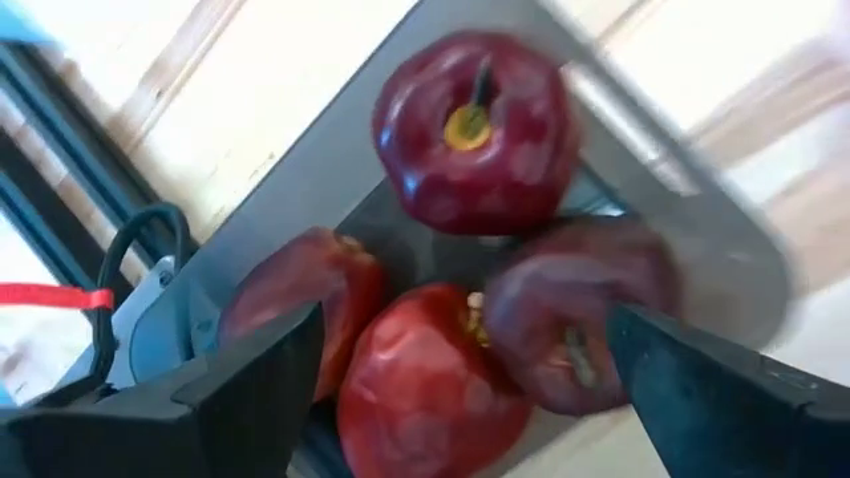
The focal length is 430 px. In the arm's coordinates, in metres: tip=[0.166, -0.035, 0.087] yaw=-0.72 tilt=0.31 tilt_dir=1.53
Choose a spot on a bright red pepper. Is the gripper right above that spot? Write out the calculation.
Bright red pepper: at (323, 270)
Spot straight below the gripper: (491, 262)
Offset right in the picture ≈ -0.062 m
Offset up in the picture ≈ 0.003 m
Picture right, in the arm's axes = (cos(yaw), sin(yaw)) = (cos(-0.72), sin(-0.72)) = (0.752, -0.659)
Picture up, in the arm's axes = (-sin(yaw), cos(yaw)) = (0.659, 0.752)
Move = offset right * picture right + offset up * picture up = -0.062 * (0.752, -0.659) + 0.003 * (0.659, 0.752) = (-0.045, 0.043) m
Goal = tip + move = (0.166, -0.035) + (-0.045, 0.043) = (0.121, 0.008) m
Length of the move = sqrt((-0.045)^2 + 0.043^2) = 0.062 m
Lined up (within 0.02 m)? 0.062 >= 0.02, so no
